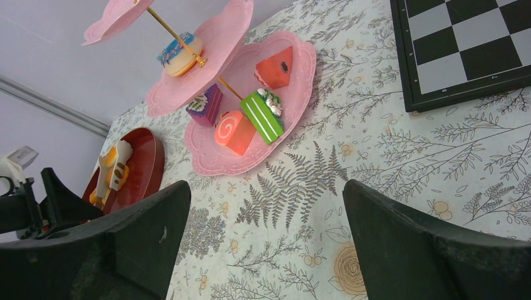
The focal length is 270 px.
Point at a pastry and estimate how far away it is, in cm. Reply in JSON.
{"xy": [203, 107], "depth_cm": 45.5}
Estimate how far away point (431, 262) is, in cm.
7.0
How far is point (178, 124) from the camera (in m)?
0.571
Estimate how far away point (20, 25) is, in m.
0.558
